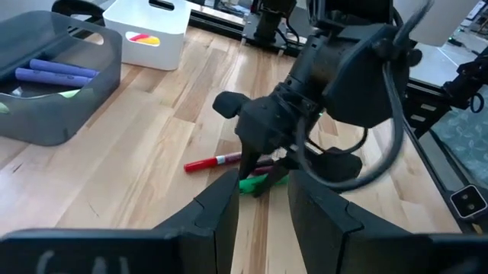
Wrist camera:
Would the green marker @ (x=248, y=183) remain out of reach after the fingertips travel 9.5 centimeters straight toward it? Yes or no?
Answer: Yes.
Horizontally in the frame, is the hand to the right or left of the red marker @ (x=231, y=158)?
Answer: Right.
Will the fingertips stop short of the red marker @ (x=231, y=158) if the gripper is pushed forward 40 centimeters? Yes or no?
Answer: No.
